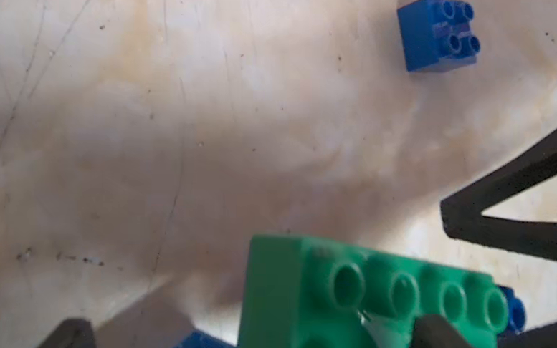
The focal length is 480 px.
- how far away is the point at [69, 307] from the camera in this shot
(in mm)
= 149
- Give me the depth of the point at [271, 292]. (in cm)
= 10.3
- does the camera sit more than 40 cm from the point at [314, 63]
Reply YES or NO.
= NO
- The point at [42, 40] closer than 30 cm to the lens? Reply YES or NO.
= YES
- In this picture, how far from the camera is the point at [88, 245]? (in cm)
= 15.2
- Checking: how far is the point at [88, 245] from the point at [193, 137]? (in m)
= 0.048
